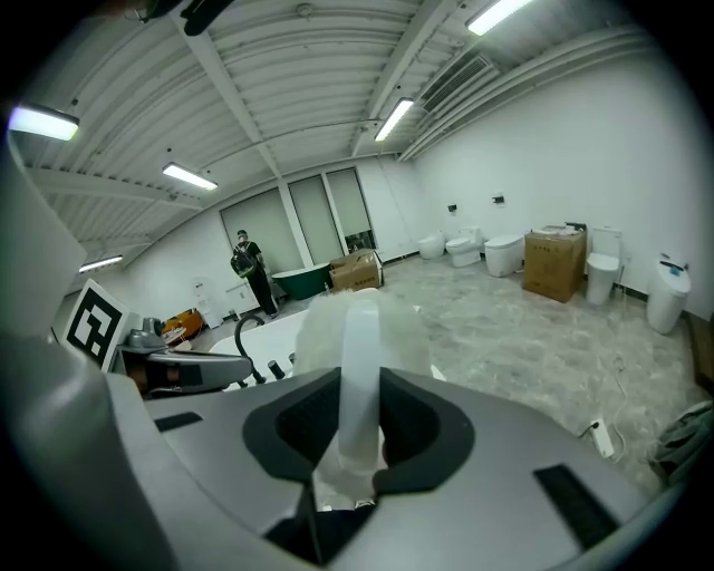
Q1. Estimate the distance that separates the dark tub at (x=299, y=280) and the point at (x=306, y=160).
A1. approx. 267 cm

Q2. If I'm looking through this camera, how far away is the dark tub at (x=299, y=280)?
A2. approx. 320 cm

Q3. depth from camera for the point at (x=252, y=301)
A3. approx. 321 cm

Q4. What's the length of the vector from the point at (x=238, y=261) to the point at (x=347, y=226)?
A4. approx. 250 cm

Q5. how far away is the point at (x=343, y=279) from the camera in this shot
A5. approx. 263 cm

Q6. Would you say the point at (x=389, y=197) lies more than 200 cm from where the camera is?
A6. yes

